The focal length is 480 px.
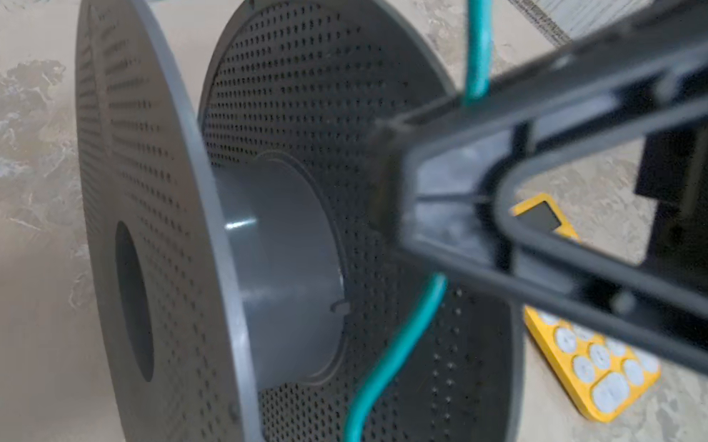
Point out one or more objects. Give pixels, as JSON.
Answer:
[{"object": "hanging teal cable", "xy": [379, 370]}]

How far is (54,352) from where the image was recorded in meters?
0.219

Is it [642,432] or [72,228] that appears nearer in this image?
[72,228]

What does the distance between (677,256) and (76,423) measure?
23.6 centimetres

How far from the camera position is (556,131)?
0.235ft

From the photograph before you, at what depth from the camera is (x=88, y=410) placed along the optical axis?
0.710 ft

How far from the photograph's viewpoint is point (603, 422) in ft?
1.221

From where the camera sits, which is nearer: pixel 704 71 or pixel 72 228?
pixel 704 71

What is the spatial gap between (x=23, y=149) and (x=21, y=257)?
7.0 centimetres

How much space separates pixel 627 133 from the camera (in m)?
0.071

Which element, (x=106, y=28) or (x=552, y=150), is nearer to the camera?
(x=552, y=150)

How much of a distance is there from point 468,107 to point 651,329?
3.6 centimetres

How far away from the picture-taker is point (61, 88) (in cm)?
28.7

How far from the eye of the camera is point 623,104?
0.238ft

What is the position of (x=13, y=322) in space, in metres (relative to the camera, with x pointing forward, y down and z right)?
(0.214, 0.051, -0.178)

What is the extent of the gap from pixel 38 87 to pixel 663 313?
0.333 meters

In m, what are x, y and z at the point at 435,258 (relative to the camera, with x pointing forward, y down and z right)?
(0.071, 0.005, 0.010)

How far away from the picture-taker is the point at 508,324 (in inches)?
4.30
